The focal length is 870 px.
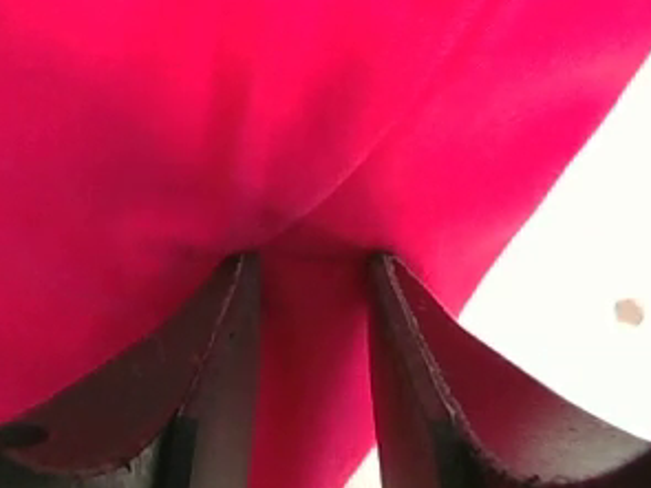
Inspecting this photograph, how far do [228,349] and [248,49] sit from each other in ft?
0.158

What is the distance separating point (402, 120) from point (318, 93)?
0.015m

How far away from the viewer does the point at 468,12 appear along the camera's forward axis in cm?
13.8

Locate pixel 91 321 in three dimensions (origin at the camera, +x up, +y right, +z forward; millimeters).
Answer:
(-12, -36, 133)

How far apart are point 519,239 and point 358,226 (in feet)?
0.161

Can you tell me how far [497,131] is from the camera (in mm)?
144

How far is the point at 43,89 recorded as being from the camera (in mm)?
121

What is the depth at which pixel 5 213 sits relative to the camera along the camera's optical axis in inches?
4.87

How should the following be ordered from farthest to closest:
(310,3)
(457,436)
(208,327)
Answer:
(310,3)
(208,327)
(457,436)

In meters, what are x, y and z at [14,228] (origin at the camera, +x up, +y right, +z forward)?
(0.002, -0.045, 0.125)

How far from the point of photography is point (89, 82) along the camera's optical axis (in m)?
0.123

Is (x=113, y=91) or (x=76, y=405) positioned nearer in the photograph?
(x=76, y=405)

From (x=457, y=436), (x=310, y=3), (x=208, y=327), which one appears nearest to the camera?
(x=457, y=436)

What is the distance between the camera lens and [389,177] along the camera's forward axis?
0.459ft

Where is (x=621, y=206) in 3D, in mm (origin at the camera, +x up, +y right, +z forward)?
(8, 64, 188)

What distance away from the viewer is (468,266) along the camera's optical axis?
0.153m

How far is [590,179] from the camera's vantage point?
0.597 feet

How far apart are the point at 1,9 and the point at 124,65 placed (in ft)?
0.061

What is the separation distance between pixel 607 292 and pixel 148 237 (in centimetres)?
10.7

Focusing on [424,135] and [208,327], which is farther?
[424,135]

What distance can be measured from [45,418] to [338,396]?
0.250 feet

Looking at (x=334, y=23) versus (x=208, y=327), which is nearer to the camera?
(x=208, y=327)

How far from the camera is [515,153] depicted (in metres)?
0.147
